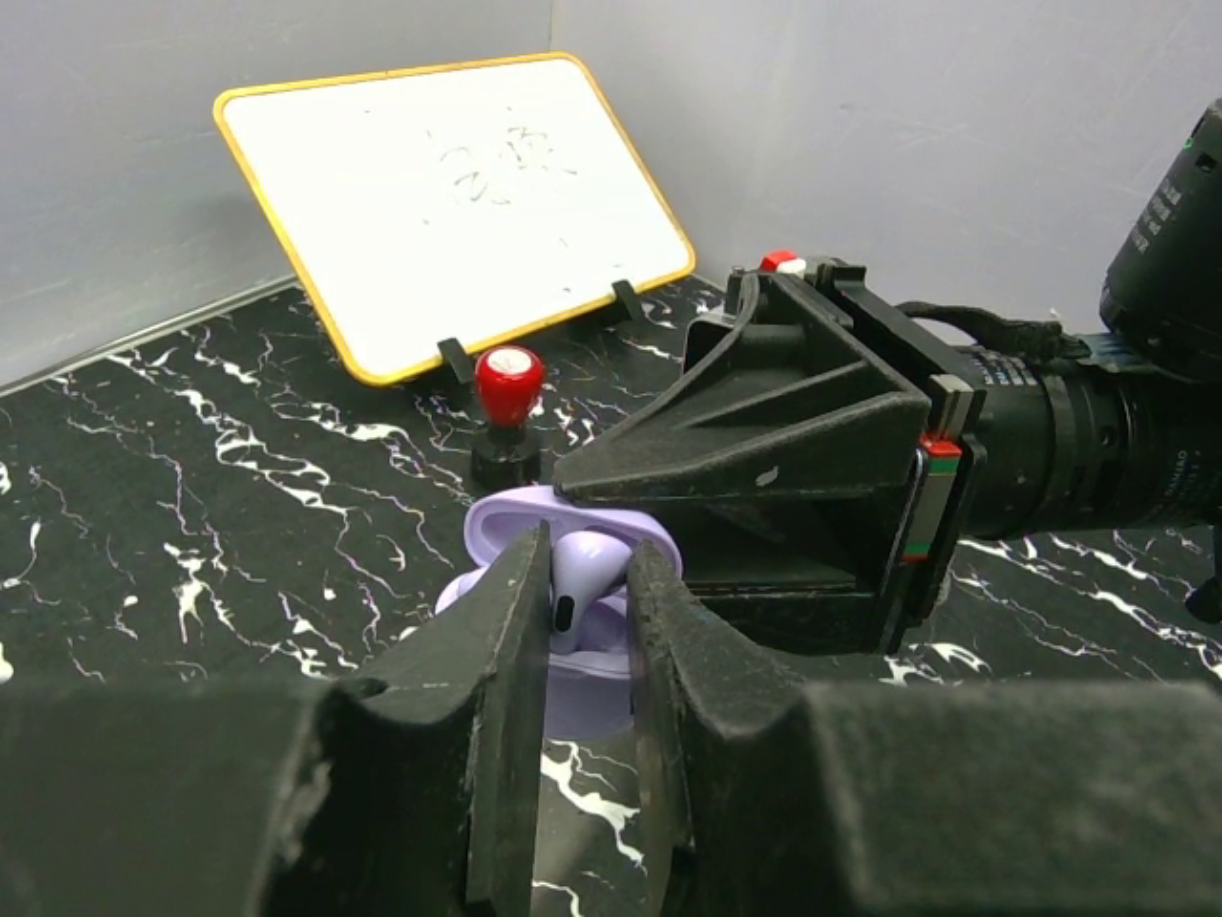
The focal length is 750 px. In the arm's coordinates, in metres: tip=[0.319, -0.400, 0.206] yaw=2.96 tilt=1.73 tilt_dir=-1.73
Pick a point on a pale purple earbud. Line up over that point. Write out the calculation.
Pale purple earbud: at (587, 558)
Going straight down, the gripper lands at: (532, 907)
Gap right in the image ~ -0.001 m
Gap up in the image ~ -0.007 m, after correcting for the viewing angle (in raw pixels, the point is above the landing spot)
Image right, in the arm's axes = (cos(yaw), sin(yaw)) = (cos(2.96), sin(2.96)) = (-0.984, 0.181)
Image up, in the arm's axes = (-sin(yaw), cos(yaw)) = (-0.181, -0.984)
Move = gap right * image right + gap up * image up = -0.001 * (-0.984, 0.181) + (-0.007) * (-0.181, -0.984) = (0.002, 0.007) m
Target = tip + move = (0.319, -0.400) + (0.002, 0.007) = (0.321, -0.393) m
Distance to move = sqrt(0.002**2 + 0.007**2) = 0.007 m
Lined up to begin with (within 0.02 m)? 0.007 < 0.02, so yes
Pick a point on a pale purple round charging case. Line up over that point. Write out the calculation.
Pale purple round charging case: at (587, 679)
Going straight down, the gripper lands at: (532, 907)
Gap right in the image ~ 0.001 m
Gap up in the image ~ -0.019 m, after correcting for the viewing angle (in raw pixels, the point is above the landing spot)
Image right, in the arm's axes = (cos(yaw), sin(yaw)) = (cos(2.96), sin(2.96)) = (-0.984, 0.181)
Image up, in the arm's axes = (-sin(yaw), cos(yaw)) = (-0.181, -0.984)
Move = gap right * image right + gap up * image up = 0.001 * (-0.984, 0.181) + (-0.019) * (-0.181, -0.984) = (0.002, 0.019) m
Target = tip + move = (0.319, -0.400) + (0.002, 0.019) = (0.321, -0.381) m
Distance to move = sqrt(0.002**2 + 0.019**2) = 0.019 m
Lined up to begin with (within 0.02 m)? 0.019 < 0.02, so yes
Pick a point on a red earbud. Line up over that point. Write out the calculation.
Red earbud: at (506, 371)
Going straight down, the gripper lands at: (532, 907)
Gap right in the image ~ -0.035 m
Gap up in the image ~ 0.221 m
Image right, in the arm's axes = (cos(yaw), sin(yaw)) = (cos(2.96), sin(2.96)) = (-0.984, 0.181)
Image up, in the arm's axes = (-sin(yaw), cos(yaw)) = (-0.181, -0.984)
Move = gap right * image right + gap up * image up = -0.035 * (-0.984, 0.181) + 0.221 * (-0.181, -0.984) = (-0.006, -0.224) m
Target = tip + move = (0.319, -0.400) + (-0.006, -0.224) = (0.313, -0.624) m
Distance to move = sqrt((-0.006)**2 + (-0.224)**2) = 0.224 m
Lined up to begin with (within 0.02 m)? 0.224 >= 0.02, so no
